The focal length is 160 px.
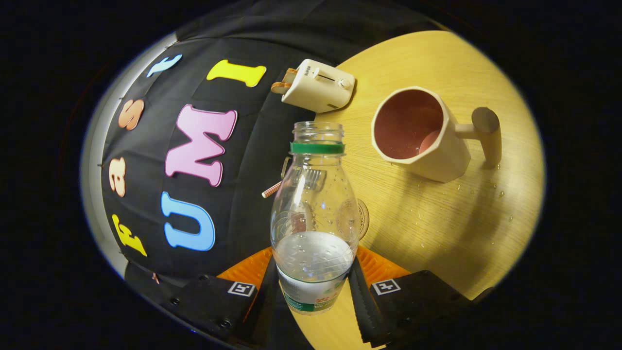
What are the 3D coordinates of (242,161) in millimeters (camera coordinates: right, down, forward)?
(-291, -93, 588)

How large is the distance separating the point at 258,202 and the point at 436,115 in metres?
0.66

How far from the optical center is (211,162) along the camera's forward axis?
54.2 cm

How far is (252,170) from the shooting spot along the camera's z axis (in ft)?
2.00

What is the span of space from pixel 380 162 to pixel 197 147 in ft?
2.16

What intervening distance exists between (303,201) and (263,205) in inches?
23.96

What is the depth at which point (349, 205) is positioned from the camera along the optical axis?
0.306 ft

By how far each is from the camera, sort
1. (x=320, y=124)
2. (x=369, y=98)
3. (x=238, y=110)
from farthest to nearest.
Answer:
(x=238, y=110) → (x=369, y=98) → (x=320, y=124)

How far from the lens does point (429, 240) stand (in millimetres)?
143

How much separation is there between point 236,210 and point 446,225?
2.241ft

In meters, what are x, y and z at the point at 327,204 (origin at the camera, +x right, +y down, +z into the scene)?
(0.007, 0.015, 0.087)

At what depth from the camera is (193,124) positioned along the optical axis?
1.591 ft

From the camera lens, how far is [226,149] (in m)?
0.56

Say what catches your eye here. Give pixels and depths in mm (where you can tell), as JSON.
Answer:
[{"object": "faceted cream cup", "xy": [418, 133], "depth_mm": 162}, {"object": "clear plastic bottle", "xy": [315, 214]}, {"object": "round light-wood table", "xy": [438, 218], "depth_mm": 143}, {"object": "cream toaster", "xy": [318, 84], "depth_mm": 316}]

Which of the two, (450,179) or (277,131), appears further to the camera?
(277,131)

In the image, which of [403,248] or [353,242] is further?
[403,248]

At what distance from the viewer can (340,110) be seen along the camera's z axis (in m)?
0.46

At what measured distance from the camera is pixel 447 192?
140 mm
